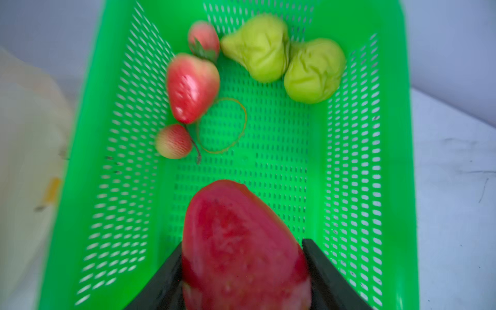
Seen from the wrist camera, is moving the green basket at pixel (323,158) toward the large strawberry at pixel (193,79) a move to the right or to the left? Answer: left
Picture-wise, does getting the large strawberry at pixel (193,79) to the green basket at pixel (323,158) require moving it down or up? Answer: down
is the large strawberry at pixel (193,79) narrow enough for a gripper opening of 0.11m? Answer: yes
